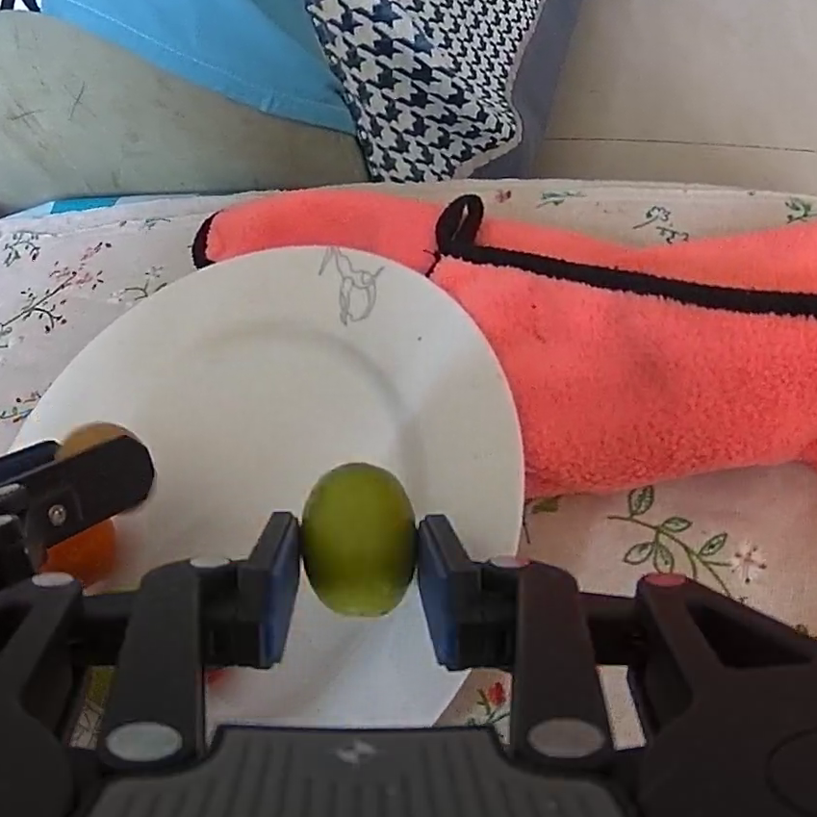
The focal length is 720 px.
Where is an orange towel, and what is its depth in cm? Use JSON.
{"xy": [750, 360], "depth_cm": 15.2}
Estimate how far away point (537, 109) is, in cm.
66.3
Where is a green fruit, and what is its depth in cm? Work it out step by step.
Pixel: (360, 552)
Endpoints: (359, 463), (359, 617)
Apparent size = 617 - 463 = 154 px
Real size: about 3.1 cm
Depth = focal length * real size / apparent size = 720 * 3.1 / 154 = 14.5 cm
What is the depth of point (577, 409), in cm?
18.6
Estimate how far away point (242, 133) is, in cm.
33.7
